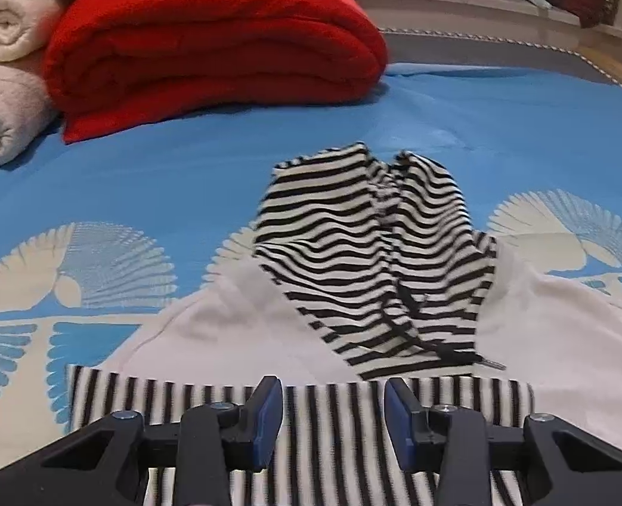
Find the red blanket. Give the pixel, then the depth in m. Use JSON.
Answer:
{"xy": [211, 43], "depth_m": 0.604}

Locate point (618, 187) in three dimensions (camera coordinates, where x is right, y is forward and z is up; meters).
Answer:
(0.469, 0.557, 0.108)

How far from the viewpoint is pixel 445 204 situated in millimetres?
468

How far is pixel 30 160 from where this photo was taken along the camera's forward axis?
62.7 cm

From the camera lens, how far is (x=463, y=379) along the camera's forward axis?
32.2 centimetres

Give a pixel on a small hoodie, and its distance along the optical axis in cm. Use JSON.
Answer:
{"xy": [557, 336], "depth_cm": 35.4}

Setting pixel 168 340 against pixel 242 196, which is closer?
pixel 168 340

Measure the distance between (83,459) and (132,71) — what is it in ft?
2.22

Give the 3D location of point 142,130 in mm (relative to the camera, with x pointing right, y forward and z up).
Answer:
(-273, 664, 200)

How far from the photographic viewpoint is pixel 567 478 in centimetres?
6.1

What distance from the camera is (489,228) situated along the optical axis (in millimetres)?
482

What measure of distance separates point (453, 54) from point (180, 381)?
3.212ft

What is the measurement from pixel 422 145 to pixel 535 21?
882mm

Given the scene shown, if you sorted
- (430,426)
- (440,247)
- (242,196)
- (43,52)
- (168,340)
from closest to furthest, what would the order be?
(430,426) → (168,340) → (440,247) → (242,196) → (43,52)

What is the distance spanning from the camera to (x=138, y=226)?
489mm

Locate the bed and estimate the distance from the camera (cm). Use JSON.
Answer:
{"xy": [205, 169], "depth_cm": 57.8}

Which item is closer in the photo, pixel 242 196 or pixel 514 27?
pixel 242 196

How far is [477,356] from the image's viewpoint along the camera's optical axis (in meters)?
0.34

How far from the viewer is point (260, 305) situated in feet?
1.23

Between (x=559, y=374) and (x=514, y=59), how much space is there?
3.146 feet
